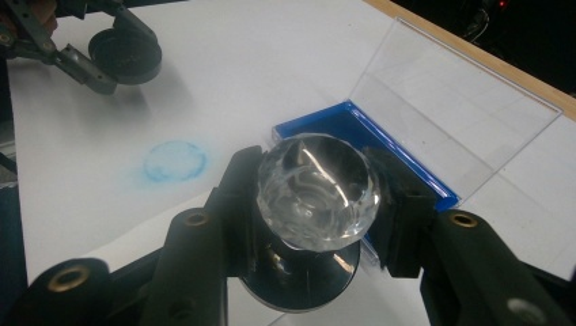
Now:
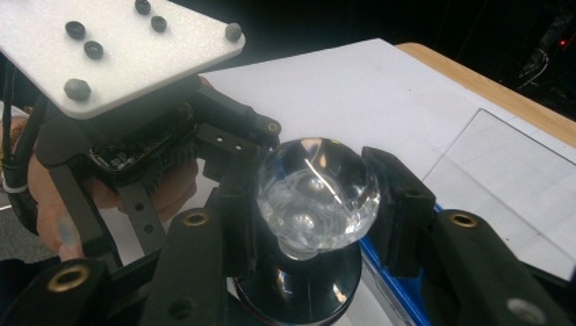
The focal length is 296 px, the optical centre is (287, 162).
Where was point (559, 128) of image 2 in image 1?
[479, 60]
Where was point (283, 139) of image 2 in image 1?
[221, 65]
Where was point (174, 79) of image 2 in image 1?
out of view
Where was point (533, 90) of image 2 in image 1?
hidden
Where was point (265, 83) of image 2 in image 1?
[205, 16]
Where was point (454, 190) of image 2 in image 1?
[381, 106]
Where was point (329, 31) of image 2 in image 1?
out of view
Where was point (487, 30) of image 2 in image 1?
out of view
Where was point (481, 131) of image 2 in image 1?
[397, 37]
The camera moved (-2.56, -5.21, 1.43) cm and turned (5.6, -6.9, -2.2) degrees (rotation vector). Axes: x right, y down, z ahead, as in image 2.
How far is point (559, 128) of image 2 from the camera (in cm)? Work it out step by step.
In image 1: (479, 60)
Lens distortion: small
Corrected for the turn = (479, 60) rotated by (-5.6, 6.9, 2.2) degrees = (531, 92)
Shift in y = 92 - 128 = -36 px
Pixels from centre = 92 - 162 = -70 px
Depth = (focal length * move down - pixels from centre * move ahead) / shift = (296 * (-5.21) - (-70) * 1.43) / (-36) = (-1542.16 - (-100.1)) / (-36) = -1442.06 / (-36) = 40.1 cm
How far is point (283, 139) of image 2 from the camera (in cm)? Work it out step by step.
In image 1: (221, 65)
Lens distortion: small
Corrected for the turn = (221, 65) rotated by (-5.6, 6.9, 2.2) degrees = (262, 96)
Shift in y = 96 - 139 = -43 px
Pixels from centre = 96 - 162 = -66 px
Depth = (focal length * move down - pixels from centre * move ahead) / shift = (296 * (-5.21) - (-66) * 1.43) / (-43) = (-1542.16 - (-94.38)) / (-43) = -1447.78 / (-43) = 33.7 cm
